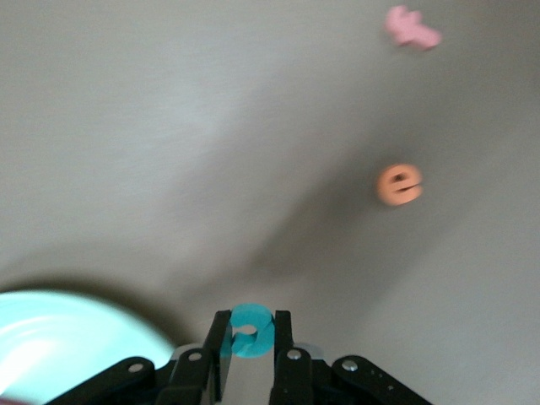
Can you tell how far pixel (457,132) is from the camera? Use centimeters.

approx. 21.0 cm

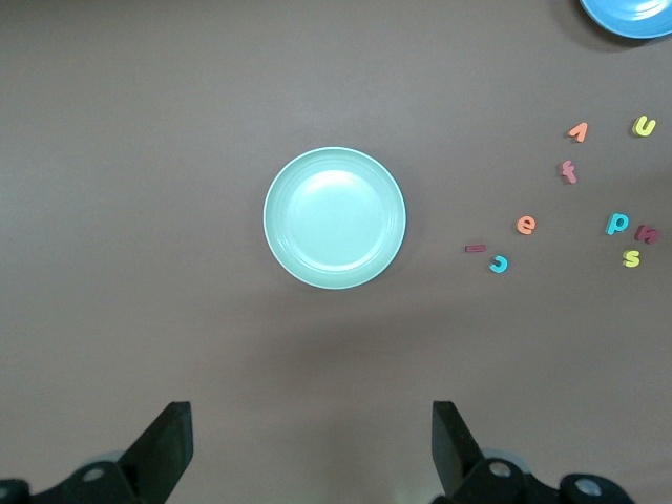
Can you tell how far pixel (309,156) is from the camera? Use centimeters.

approx. 55.7 cm

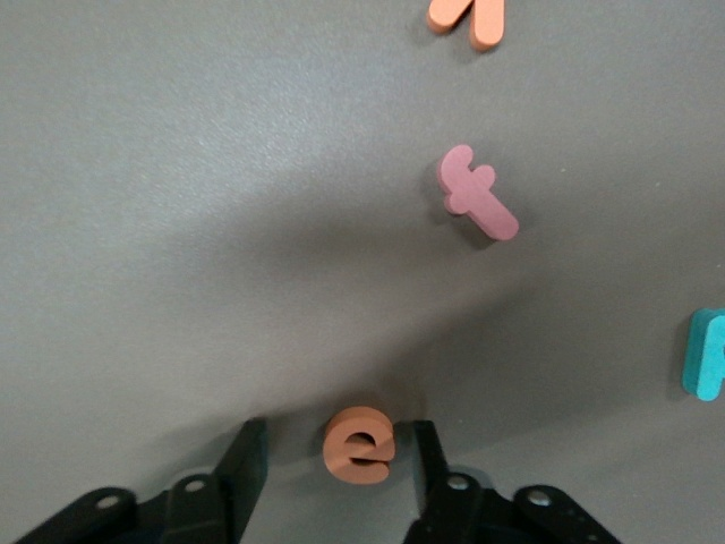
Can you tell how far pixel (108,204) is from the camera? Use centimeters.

approx. 13.5 cm

